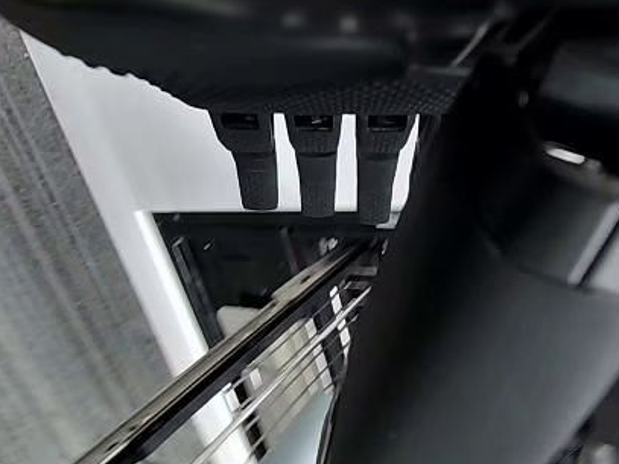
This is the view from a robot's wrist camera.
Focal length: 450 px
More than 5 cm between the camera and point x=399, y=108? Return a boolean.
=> true
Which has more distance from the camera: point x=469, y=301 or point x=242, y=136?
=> point x=242, y=136
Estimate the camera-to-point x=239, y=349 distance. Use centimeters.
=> around 36.0 cm
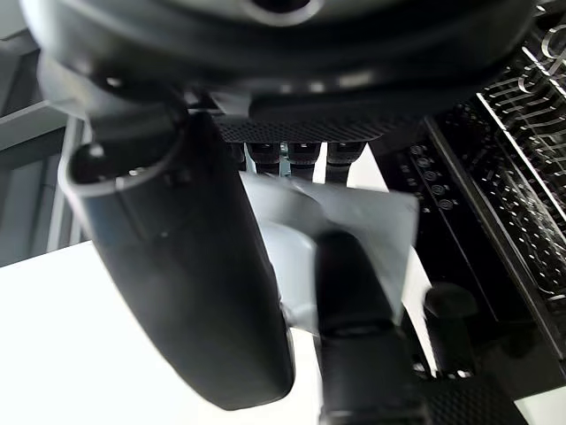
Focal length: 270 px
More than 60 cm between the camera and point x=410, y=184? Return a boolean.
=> false
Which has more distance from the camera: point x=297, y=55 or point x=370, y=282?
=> point x=370, y=282
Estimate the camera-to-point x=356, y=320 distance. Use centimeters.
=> around 7.2 cm
